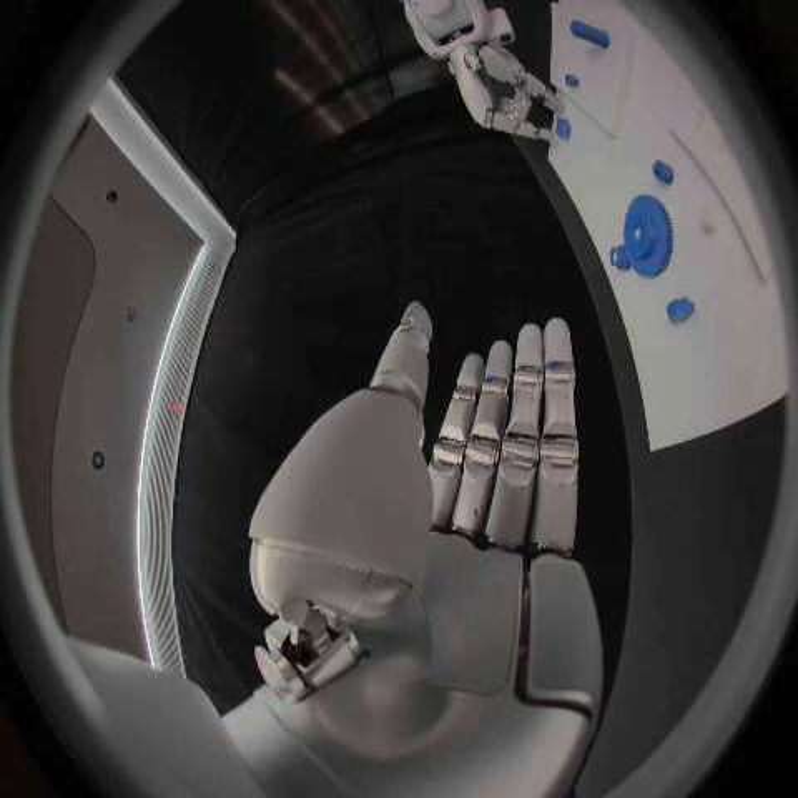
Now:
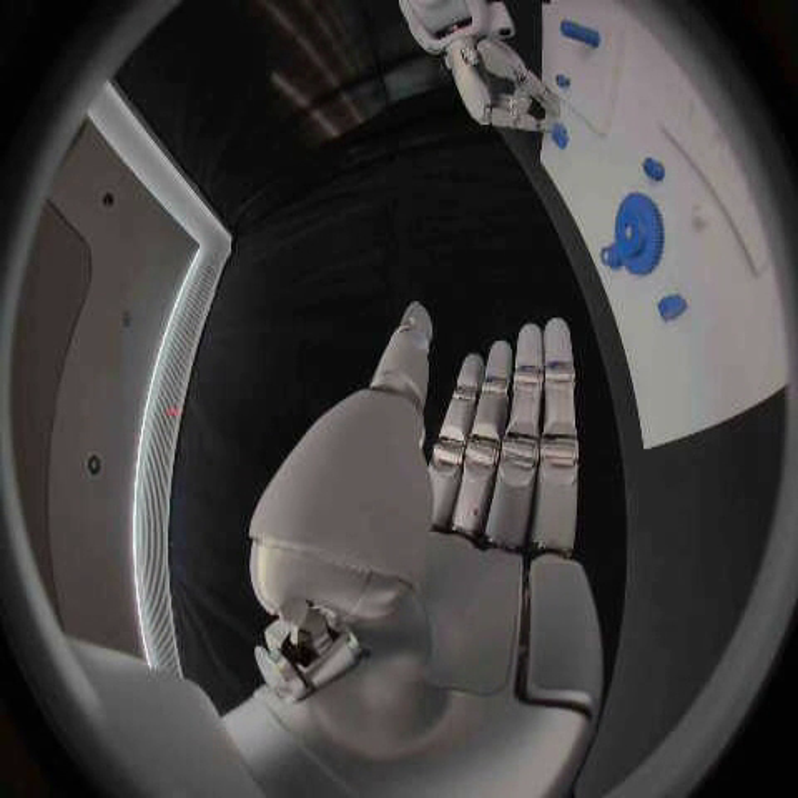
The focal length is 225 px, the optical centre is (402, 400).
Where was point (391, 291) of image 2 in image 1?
[396, 289]
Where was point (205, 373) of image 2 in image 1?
[209, 370]
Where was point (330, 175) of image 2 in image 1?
[334, 172]
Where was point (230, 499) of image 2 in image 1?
[233, 496]
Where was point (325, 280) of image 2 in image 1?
[329, 277]
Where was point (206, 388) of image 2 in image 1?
[210, 385]
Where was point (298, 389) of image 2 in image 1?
[302, 387]
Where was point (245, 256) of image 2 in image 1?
[249, 253]
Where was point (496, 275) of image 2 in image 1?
[501, 273]
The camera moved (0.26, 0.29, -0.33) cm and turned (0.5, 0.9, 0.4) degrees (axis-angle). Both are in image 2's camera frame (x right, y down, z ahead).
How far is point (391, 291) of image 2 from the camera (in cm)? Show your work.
Same point in image 1: (396, 289)
Lens distortion: too large to triangulate
Depth ≈ 81.4 cm
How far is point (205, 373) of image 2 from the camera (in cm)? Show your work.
Same point in image 1: (209, 370)
Lens distortion: too large to triangulate
Depth ≈ 102.6 cm
